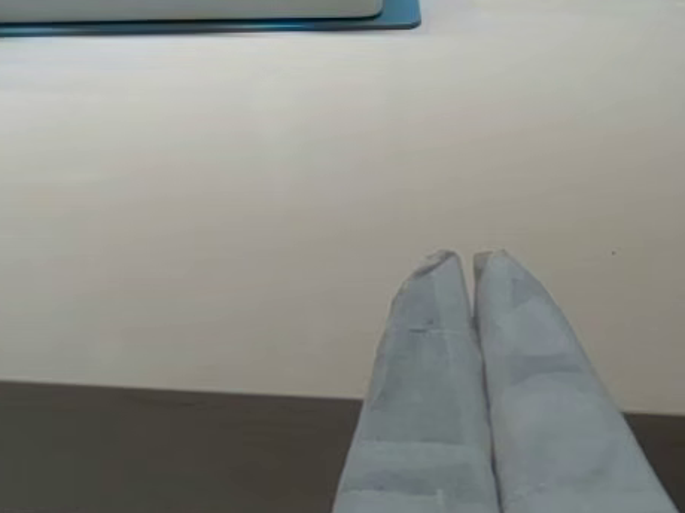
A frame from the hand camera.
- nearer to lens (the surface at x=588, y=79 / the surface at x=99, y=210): The surface at x=99, y=210
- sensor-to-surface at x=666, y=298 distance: 398 mm
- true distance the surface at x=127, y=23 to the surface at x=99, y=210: 183 mm
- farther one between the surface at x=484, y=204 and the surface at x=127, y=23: The surface at x=127, y=23
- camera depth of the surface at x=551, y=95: 526 mm
